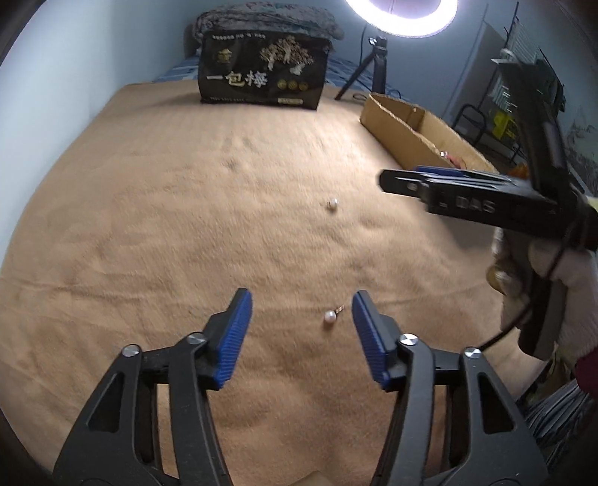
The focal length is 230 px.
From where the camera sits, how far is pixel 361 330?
94 mm

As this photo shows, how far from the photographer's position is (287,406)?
12.1 centimetres

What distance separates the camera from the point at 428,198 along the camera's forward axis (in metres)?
0.115

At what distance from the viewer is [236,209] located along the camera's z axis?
207 millimetres

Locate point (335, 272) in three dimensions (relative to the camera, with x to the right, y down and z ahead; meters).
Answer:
(0.030, 0.025, 0.187)

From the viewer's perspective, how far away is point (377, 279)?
0.189 meters

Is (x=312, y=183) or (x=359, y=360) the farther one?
(x=312, y=183)

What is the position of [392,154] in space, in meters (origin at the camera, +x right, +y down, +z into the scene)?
(0.148, -0.140, 0.327)

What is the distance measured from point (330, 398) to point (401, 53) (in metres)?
2.080

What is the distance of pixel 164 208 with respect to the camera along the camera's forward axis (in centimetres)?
19.2

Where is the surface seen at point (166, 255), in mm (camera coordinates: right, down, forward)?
(-108, 11, 167)

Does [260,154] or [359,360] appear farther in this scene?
[260,154]

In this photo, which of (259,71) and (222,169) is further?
(259,71)

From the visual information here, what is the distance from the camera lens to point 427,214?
0.255 m

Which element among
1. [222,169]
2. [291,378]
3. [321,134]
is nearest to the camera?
[291,378]

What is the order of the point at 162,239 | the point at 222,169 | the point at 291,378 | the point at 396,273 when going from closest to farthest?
the point at 291,378, the point at 162,239, the point at 396,273, the point at 222,169

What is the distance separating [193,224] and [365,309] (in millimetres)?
160

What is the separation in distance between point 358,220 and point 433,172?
0.293 feet

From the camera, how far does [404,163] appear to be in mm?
303

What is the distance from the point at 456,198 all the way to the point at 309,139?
25.1 cm

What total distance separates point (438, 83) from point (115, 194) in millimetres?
2344

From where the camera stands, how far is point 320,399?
0.127 metres

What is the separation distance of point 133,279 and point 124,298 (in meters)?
0.017
